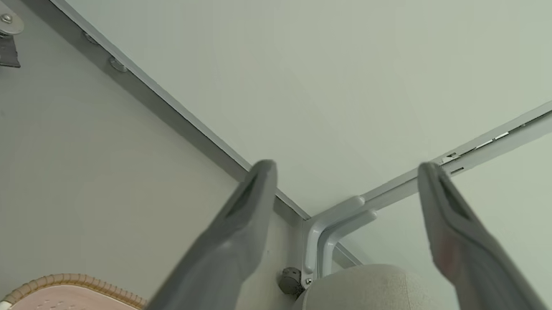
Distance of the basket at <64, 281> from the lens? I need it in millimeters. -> 387 mm
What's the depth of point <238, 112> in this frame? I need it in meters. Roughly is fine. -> 0.77 m
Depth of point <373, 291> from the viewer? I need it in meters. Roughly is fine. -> 0.63 m
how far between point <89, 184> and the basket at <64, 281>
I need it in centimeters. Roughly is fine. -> 27 cm
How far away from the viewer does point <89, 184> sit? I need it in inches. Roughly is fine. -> 25 in
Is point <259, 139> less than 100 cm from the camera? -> yes
